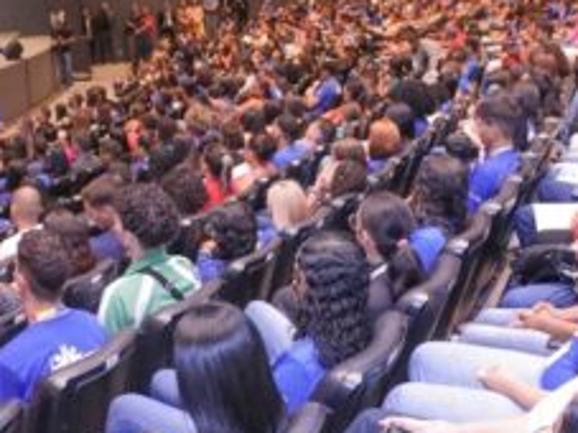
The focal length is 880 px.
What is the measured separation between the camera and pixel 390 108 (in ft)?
19.0

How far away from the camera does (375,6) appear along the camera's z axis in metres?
17.9

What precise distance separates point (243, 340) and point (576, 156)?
3730 millimetres

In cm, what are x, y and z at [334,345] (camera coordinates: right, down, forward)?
(13, 35, 250)

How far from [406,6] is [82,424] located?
51.1 feet

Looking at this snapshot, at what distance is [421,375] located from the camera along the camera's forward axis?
2.76m

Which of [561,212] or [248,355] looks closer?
[248,355]

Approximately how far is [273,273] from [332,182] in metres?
0.90

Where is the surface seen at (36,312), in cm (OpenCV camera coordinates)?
(-84, 31, 301)

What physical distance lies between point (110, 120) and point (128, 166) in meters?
3.15

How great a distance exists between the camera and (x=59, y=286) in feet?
9.69

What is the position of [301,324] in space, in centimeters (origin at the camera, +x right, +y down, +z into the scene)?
(4, 31, 260)

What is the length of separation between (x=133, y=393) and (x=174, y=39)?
53.4 ft

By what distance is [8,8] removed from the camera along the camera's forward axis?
18.5 m

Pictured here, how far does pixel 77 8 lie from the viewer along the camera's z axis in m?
19.6

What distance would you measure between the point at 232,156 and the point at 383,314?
375 centimetres

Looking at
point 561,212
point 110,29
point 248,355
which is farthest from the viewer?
point 110,29

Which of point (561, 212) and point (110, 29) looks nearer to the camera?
point (561, 212)

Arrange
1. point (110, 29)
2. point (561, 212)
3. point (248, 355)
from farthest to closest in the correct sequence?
point (110, 29)
point (561, 212)
point (248, 355)

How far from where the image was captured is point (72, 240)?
3.64 meters

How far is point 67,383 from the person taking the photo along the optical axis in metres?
2.50

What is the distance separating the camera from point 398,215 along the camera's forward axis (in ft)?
10.1
